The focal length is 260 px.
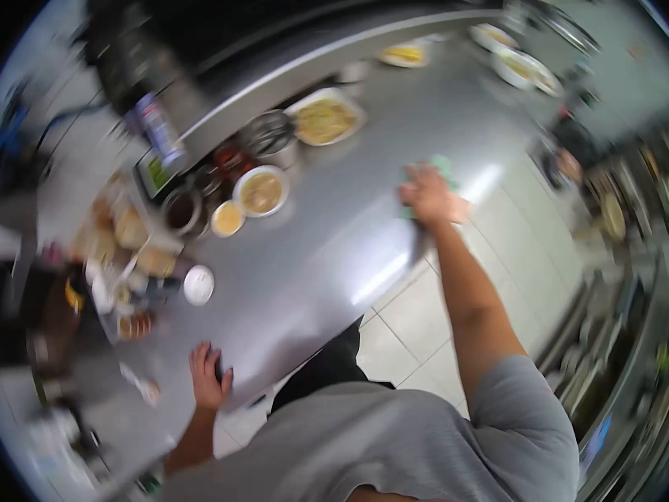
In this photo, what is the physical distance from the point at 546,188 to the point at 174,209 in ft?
7.020

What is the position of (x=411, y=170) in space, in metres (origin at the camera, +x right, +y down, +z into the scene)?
(0.170, -0.180, 0.537)

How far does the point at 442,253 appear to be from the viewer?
42.2 centimetres

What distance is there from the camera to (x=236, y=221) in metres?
0.505

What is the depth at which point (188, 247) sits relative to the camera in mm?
521

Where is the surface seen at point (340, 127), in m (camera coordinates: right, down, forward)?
(0.012, -0.278, 0.530)

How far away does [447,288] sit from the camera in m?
0.383

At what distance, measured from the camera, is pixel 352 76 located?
0.594 m

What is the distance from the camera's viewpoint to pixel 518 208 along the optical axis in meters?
1.424

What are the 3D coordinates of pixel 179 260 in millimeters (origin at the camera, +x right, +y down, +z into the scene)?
(-364, 19, 520)

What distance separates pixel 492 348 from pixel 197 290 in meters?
0.545

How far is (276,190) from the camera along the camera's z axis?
49.9 centimetres

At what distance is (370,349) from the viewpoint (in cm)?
128.6

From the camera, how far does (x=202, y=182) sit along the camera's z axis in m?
0.464
